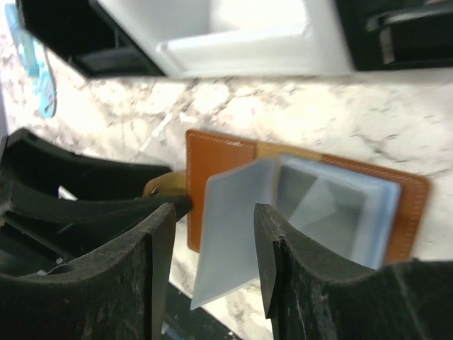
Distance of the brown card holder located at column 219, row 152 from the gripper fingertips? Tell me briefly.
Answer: Approximately 3.3 in.
